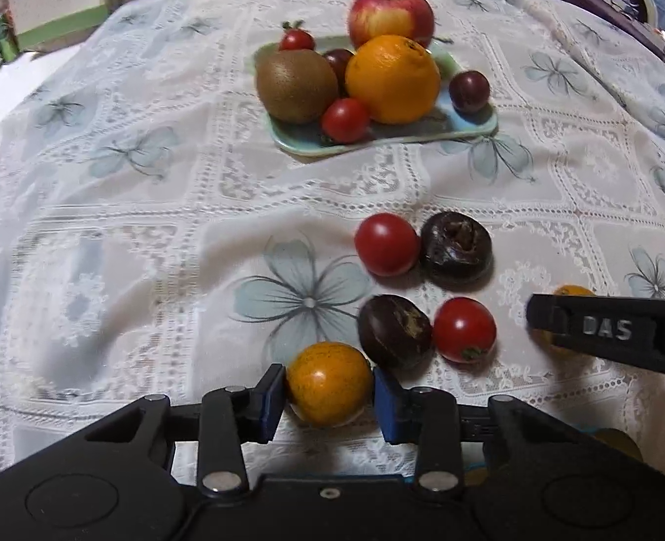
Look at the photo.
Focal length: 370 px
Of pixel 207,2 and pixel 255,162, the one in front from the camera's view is pixel 255,162.
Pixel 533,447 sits 65 millimetres from the camera.
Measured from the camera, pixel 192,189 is 215 millimetres away.
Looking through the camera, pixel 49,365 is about 156 millimetres away.
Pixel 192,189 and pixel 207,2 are 408 millimetres apart.
